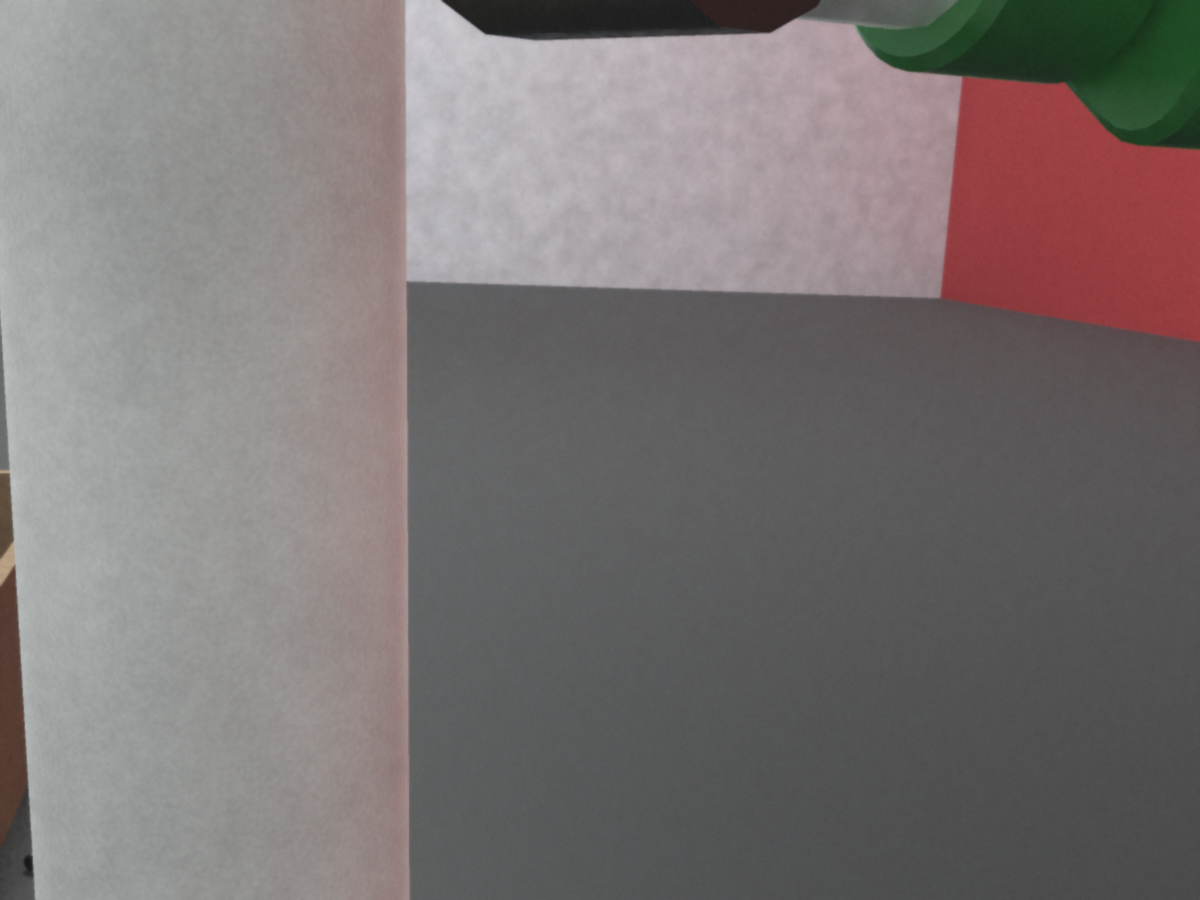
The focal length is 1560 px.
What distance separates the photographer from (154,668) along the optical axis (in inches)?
6.75

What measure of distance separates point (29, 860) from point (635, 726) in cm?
35.0

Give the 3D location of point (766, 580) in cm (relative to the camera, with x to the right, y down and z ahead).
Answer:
(13.3, 10.5, 124.6)

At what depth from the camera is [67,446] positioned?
0.554 ft

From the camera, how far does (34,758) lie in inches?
7.26

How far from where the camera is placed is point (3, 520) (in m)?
0.910

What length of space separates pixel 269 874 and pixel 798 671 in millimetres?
861

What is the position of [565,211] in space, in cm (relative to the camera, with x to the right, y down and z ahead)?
(-9.4, -65.2, 425.6)

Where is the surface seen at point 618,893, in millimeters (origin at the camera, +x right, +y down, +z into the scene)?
(8, 196, 688)

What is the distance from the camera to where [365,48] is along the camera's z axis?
0.169 metres

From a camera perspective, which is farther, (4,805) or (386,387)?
(4,805)

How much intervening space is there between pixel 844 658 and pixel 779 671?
0.061m

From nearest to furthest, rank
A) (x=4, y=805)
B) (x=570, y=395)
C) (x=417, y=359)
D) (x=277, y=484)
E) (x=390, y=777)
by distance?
(x=277, y=484), (x=390, y=777), (x=4, y=805), (x=570, y=395), (x=417, y=359)

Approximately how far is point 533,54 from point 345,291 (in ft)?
13.463

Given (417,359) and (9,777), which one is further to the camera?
(417,359)

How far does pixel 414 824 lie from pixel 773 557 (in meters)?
0.631

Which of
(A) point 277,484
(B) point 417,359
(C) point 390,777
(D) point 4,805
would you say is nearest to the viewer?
(A) point 277,484

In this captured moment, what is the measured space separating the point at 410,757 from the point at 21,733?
0.198 m

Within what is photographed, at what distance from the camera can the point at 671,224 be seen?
4381 mm

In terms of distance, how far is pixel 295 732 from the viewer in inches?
6.98

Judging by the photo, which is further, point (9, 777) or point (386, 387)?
point (9, 777)

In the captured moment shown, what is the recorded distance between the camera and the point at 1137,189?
12.990 ft

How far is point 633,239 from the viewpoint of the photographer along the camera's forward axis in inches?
171.11
